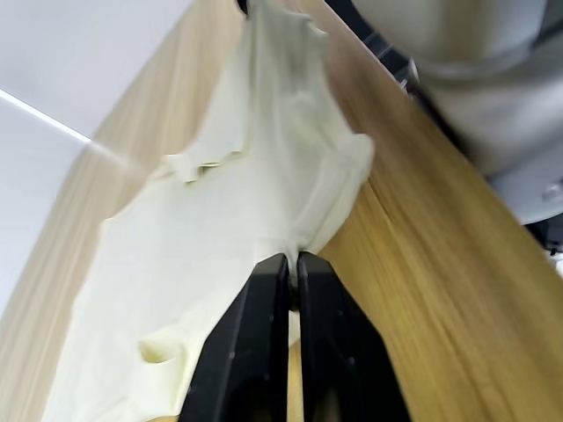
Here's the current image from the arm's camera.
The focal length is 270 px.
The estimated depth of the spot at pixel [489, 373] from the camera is 9.6 centimetres.
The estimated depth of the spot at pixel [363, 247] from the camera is 14.0 centimetres.
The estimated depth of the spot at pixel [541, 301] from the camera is 9.5 centimetres.
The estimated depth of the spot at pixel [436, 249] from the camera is 12.2 centimetres.
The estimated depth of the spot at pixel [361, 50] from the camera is 21.0 centimetres.
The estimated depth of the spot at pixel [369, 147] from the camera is 15.2 centimetres.
